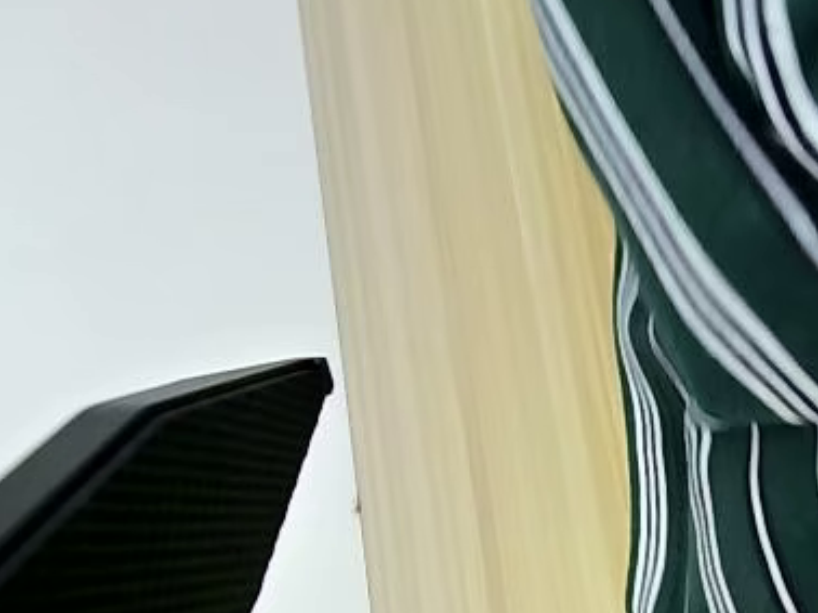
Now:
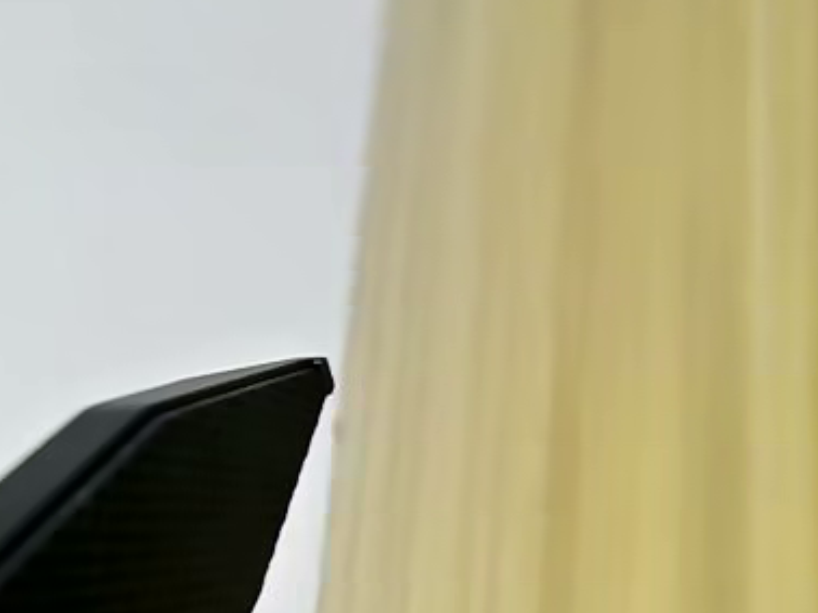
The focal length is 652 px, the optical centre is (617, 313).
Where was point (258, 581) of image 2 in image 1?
on the gripper
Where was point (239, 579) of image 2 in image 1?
on the gripper
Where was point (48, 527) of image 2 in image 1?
on the gripper
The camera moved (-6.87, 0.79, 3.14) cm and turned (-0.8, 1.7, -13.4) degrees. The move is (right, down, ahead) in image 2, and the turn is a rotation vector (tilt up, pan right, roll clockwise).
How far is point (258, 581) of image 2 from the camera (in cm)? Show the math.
Match in image 1: it moves with the camera, so can't triangulate
Depth: about 7.9 cm
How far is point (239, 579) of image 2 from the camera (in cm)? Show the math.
Match in image 1: it moves with the camera, so can't triangulate
Depth: about 7.5 cm
